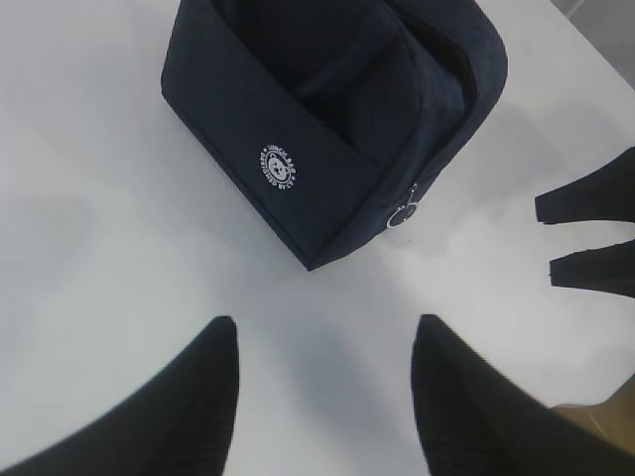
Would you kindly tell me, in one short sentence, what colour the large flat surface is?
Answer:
The surface is a pale greyish white.
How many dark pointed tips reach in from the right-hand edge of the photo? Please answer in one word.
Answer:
Two
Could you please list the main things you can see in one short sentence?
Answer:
I can see a dark fabric item with a round white logo on a pale surface, along with dark gripper fingers at the edges.
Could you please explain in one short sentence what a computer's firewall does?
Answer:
A firewall monitors network traffic and blocks connections that its rules do not allow.
Work out how far point <166, 332> is from the camera's viewpoint.
Answer:
33.7 cm
Next, the distance between point <173, 179> and the round white logo seen at <280, 169>.
Answer:
10.4 cm
Find the distance between the round white logo seen at <280, 169> and the camera.
Answer:
34.3 cm
